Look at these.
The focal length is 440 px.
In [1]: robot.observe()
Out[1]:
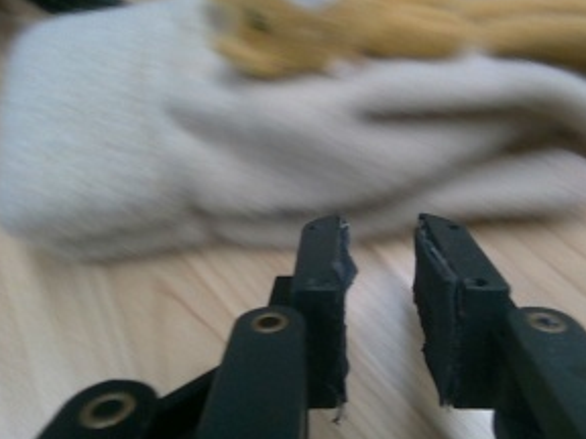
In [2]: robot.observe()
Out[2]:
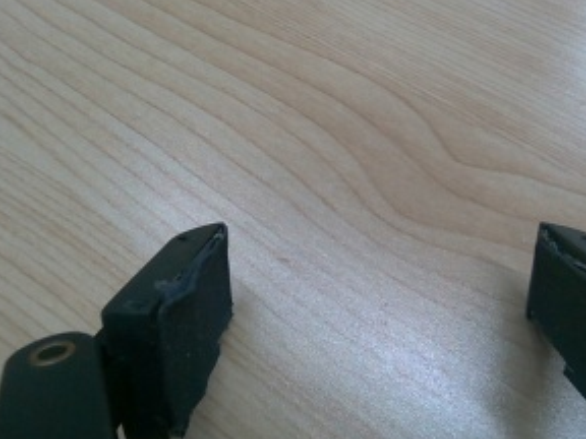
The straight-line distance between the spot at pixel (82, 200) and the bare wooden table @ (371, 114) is 8.7 cm.
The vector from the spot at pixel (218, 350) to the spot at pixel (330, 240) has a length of 4.0 cm.
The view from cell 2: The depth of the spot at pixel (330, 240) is 11.7 cm.
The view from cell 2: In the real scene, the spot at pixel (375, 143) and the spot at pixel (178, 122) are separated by 6.1 cm, point to point.
